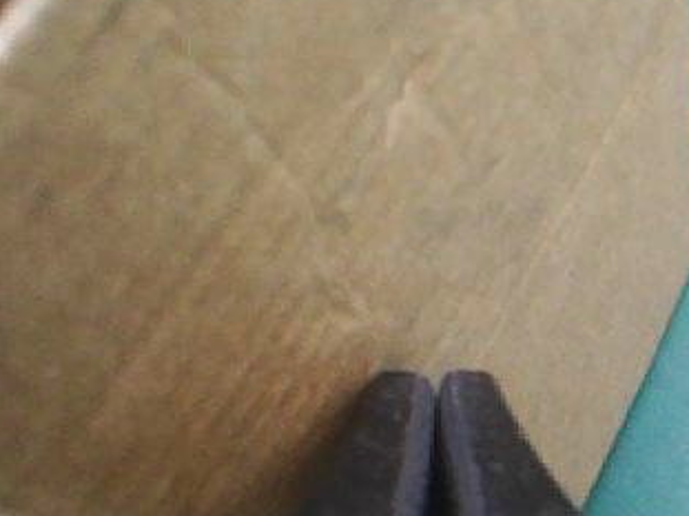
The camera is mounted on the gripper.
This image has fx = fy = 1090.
In this photo, does the spot at column 317, row 395 lie less than 20 centimetres from the point the shot was taken from? Yes or no? yes
Depth reading at the spot at column 103, row 430, in centimetres? Leave out the unit. 8.8
Which of the spot at column 585, row 173 or the box at pixel column 360, row 107 is the shorter distance from the camera? box at pixel column 360, row 107
Compute the depth of the spot at column 430, row 74 in camera coordinates. In centimetres, please. Leave out the unit. 10.3
Next, the distance between the box at pixel column 360, row 107 and the spot at column 313, row 12. In centimetres, please. Leave out the unit. 1.3
How far into the scene is the spot at column 160, row 351, counting from the camera, in centimetres? Leave out the unit. 8.9
Could you estimate how far the spot at column 313, row 12 is from the camera, in centimetres? Leave out the unit. 8.5
